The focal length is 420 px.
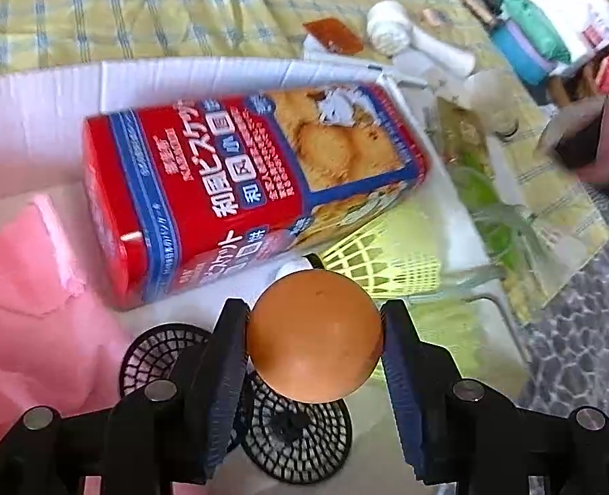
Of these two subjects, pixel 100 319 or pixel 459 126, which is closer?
pixel 100 319

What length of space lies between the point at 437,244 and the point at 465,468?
16.0cm

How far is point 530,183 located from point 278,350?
40.0cm

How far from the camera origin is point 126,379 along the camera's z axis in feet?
0.523

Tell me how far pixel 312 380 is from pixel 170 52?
0.239m

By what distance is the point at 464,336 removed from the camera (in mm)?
199

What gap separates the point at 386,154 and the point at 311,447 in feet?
0.488

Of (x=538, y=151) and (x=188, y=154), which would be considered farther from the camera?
(x=538, y=151)

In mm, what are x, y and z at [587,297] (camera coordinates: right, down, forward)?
(313, 63, 385)

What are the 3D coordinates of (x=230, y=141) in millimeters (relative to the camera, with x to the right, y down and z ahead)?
(-30, -42, 161)

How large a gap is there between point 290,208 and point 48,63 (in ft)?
0.613

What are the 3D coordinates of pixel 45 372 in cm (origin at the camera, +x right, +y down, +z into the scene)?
(-10.9, 5.6, 14.7)

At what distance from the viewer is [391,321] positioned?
0.112 metres

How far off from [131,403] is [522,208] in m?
0.378

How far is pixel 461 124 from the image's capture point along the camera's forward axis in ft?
1.086

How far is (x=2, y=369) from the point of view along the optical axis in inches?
5.22

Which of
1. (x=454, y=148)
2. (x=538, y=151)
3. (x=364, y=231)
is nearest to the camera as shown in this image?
(x=364, y=231)

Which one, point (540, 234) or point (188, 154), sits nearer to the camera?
point (188, 154)

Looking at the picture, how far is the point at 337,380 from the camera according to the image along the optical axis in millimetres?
113

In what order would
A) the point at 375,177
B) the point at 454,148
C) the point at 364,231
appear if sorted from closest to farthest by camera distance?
the point at 375,177 → the point at 364,231 → the point at 454,148

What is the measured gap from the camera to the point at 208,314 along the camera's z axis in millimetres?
202

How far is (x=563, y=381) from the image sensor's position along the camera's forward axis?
31.7cm

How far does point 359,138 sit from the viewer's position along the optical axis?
0.193m
